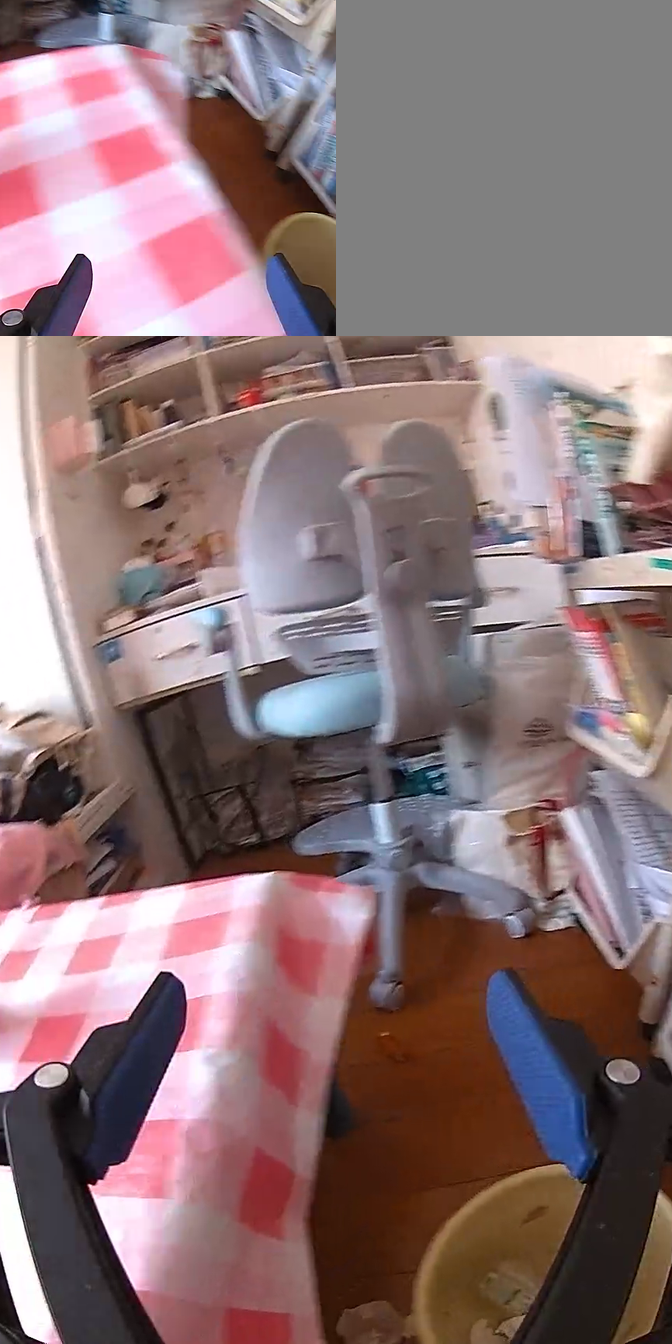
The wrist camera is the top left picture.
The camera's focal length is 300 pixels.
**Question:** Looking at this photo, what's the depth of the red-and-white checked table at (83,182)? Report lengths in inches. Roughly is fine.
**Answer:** about 9 in

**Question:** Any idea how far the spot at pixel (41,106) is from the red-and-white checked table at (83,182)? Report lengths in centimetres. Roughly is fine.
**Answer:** about 11 cm

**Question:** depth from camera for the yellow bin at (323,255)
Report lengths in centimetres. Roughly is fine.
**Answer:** about 44 cm

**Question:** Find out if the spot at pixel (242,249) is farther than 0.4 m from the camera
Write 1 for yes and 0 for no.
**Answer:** 0

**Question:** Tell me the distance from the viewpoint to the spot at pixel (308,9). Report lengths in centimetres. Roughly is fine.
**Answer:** about 57 cm

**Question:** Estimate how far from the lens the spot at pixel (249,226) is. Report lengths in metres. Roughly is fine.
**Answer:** about 0.72 m

